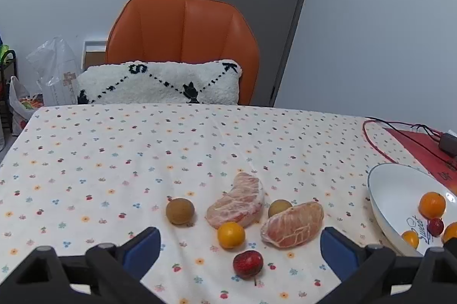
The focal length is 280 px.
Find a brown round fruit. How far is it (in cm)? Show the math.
Location: (180, 209)
Edge pixels: (165, 211), (194, 211)
Size in pixels = 194 − 165 = 29 px
Real size ≈ 2.7 cm
Distance = focal length × real size / size in pixels = 280 × 2.7 / 29 = 26.1 cm
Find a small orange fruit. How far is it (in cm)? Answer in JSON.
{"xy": [432, 204], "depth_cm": 33.7}
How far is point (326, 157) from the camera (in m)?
0.434
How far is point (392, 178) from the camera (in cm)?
37.7
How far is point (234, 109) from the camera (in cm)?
50.6
